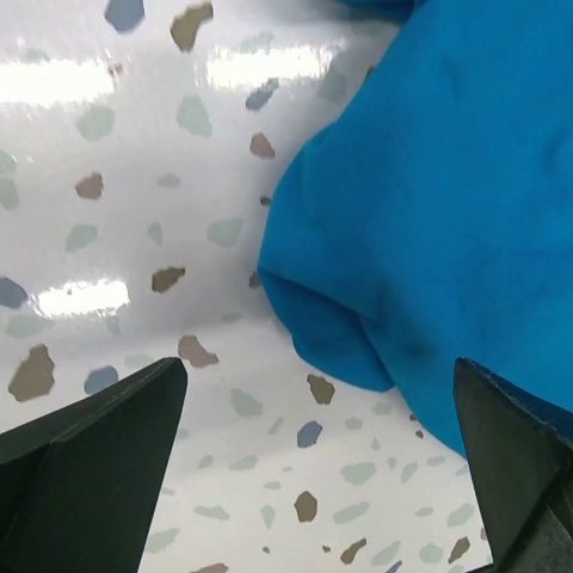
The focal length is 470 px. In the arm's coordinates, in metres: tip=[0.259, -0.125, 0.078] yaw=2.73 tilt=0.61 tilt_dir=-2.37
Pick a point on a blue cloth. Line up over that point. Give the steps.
Blue cloth: pixel (504, 208)
Going straight down, the gripper lands at: (294, 321)
Error right in the image ≈ 0.076 m
Error up in the image ≈ 0.046 m
Image right, in the arm's axes = (cos(yaw), sin(yaw)) = (cos(2.73), sin(2.73)) = (-0.916, 0.400)
Image up, in the arm's axes = (-sin(yaw), cos(yaw)) = (-0.400, -0.916)
Move = error right * image right + error up * image up = 0.076 * (-0.916, 0.400) + 0.046 * (-0.400, -0.916) = (-0.088, -0.012) m
Target = tip + move = (0.259, -0.125) + (-0.088, -0.012) = (0.171, -0.137) m
Distance to move = sqrt((-0.088)^2 + (-0.012)^2) = 0.089 m
Lined up before the move (within 0.02 m)? 0.089 >= 0.02, so no
